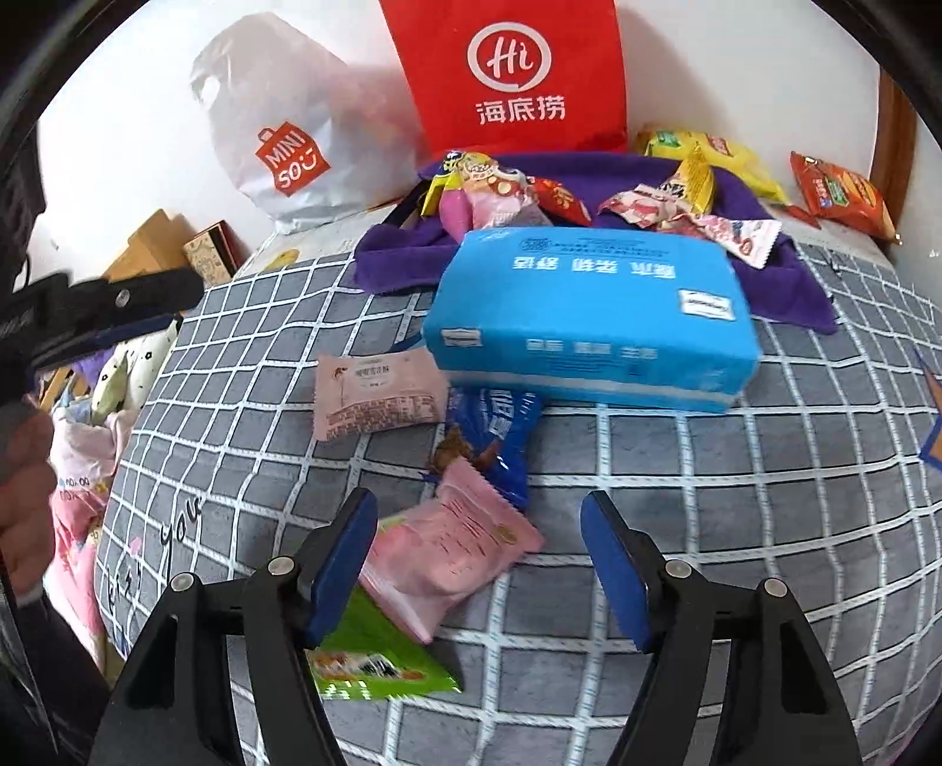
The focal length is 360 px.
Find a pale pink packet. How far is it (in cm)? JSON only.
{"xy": [361, 395], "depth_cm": 19.1}
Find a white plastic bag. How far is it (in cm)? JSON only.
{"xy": [312, 136], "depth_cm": 29.8}
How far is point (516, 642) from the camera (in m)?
0.123
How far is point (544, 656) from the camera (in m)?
0.117
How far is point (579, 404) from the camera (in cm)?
18.5
